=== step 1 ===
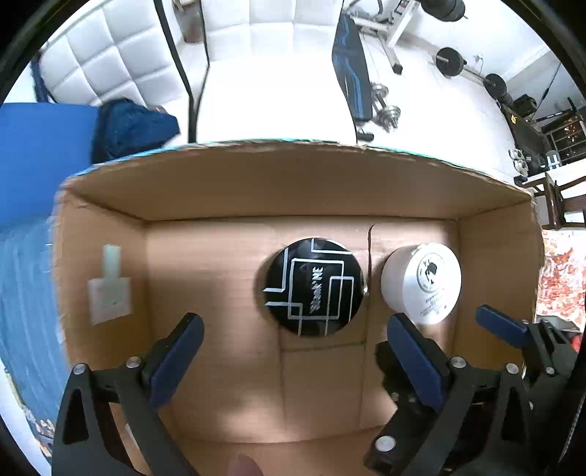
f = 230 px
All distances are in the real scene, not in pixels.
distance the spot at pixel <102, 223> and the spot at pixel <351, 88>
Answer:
Straight-line distance, the spot at pixel <102, 223> to the spot at pixel <351, 88>: 46.3 inches.
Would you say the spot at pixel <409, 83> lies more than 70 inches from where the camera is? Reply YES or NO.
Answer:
NO
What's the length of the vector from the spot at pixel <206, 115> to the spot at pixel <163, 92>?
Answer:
The real-world distance between the spot at pixel <206, 115> and the spot at pixel <163, 92> is approximately 7.7 inches.
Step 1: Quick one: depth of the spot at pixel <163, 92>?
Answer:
The camera depth at the spot at pixel <163, 92> is 18.5 inches.
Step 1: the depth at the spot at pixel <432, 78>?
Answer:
The spot at pixel <432, 78> lies at roughly 44.5 inches from the camera.
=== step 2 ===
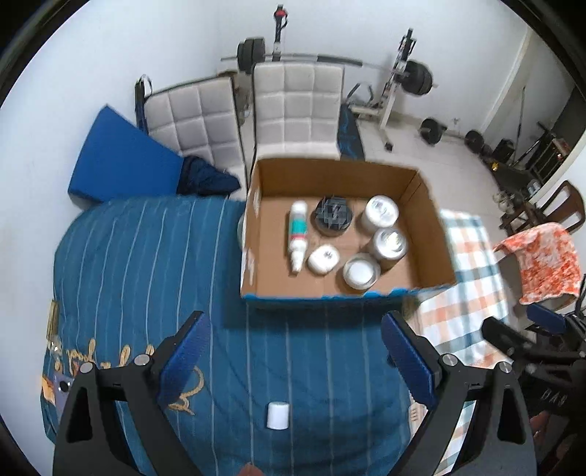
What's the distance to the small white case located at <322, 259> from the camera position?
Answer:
From the lens, the small white case located at <322, 259> is about 15.6 inches away.
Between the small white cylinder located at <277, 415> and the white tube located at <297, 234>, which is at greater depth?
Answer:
Of the small white cylinder located at <277, 415> and the white tube located at <297, 234>, the one sitting further away is the white tube.
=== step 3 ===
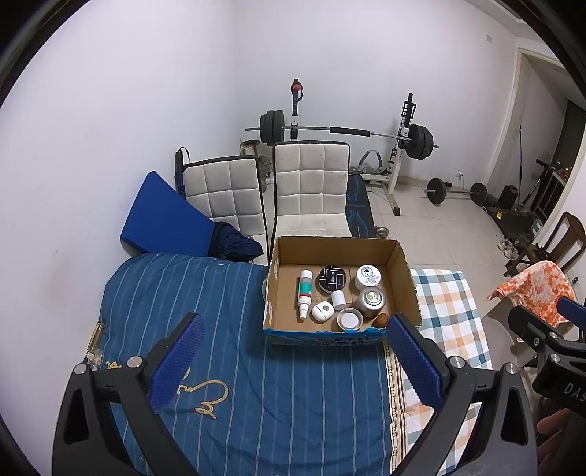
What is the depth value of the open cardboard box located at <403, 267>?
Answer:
The open cardboard box located at <403, 267> appears at a camera distance of 20.9 inches.
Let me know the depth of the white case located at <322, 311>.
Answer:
The distance from the camera to the white case located at <322, 311> is 20.9 inches.
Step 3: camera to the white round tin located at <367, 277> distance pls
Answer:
Judging by eye, the white round tin located at <367, 277> is 22.4 inches from the camera.
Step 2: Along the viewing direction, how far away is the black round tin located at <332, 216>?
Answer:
The black round tin located at <332, 216> is at a depth of 16.9 inches.
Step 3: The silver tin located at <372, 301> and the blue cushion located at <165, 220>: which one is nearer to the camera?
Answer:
Comparing the silver tin located at <372, 301> with the blue cushion located at <165, 220>, the nearer to the camera is the silver tin.
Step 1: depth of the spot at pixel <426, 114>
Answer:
From the lens, the spot at pixel <426, 114> is about 42.8 inches away.
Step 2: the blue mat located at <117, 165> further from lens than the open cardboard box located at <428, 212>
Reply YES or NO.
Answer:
YES
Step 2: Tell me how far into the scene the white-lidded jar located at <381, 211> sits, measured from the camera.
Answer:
From where the picture was taken, the white-lidded jar located at <381, 211> is about 16.7 inches away.
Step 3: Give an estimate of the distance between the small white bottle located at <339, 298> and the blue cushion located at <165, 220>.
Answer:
The direct distance between the small white bottle located at <339, 298> and the blue cushion located at <165, 220> works out to 27.4 inches.
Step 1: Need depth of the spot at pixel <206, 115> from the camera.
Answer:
The camera is separated from the spot at pixel <206, 115> by 19.9 inches.
